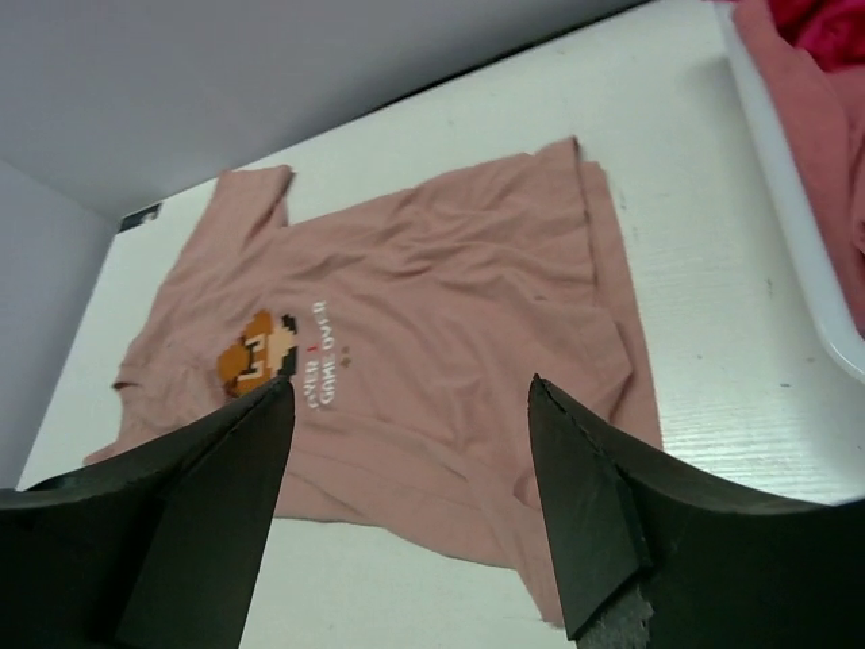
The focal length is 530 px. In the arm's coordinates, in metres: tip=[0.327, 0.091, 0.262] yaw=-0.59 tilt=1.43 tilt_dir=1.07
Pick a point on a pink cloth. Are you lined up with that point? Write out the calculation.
Pink cloth: at (419, 303)
Where the gripper would land if lowered straight down: (613, 527)
Offset right in the picture ≈ -0.142 m
Offset up in the picture ≈ 0.206 m
Picture right, in the arm's axes = (cos(yaw), sin(yaw)) = (cos(-0.59), sin(-0.59)) = (0.831, -0.556)
Picture up, in the arm's axes = (-sin(yaw), cos(yaw)) = (0.556, 0.831)
Move = offset right × picture right + offset up × picture up = -0.142 × (0.831, -0.556) + 0.206 × (0.556, 0.831) = (-0.003, 0.250) m
Goal = tip + move = (0.327, 0.091) + (-0.003, 0.250) = (0.324, 0.341) m
Distance to move = √((-0.003)² + 0.250²) = 0.250 m
Lined up (within 0.02 m)? 0.250 ≥ 0.02, so no
